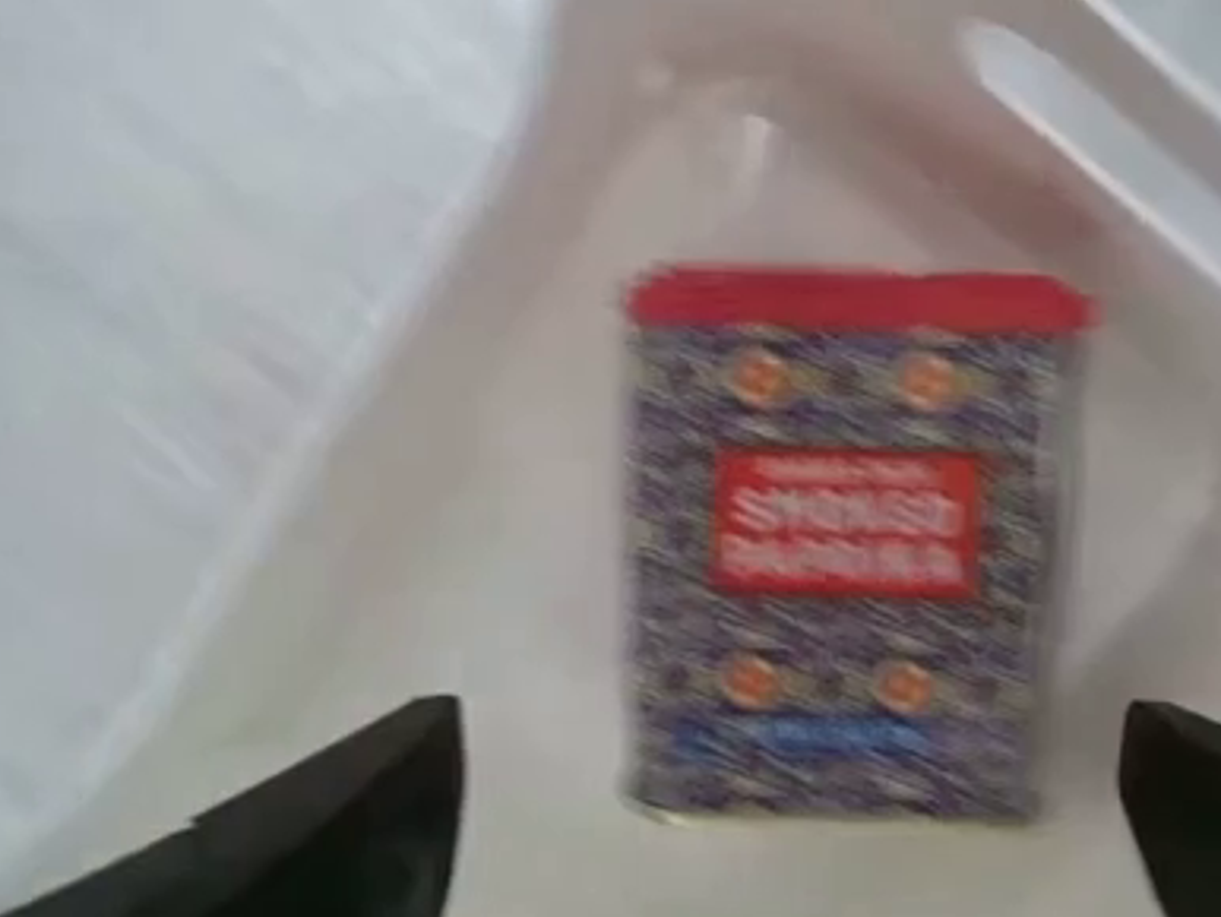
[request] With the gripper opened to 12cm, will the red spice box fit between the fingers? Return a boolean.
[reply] true
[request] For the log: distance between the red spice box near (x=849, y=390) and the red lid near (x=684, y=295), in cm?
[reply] 2.6
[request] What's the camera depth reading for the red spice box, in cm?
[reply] 13.9
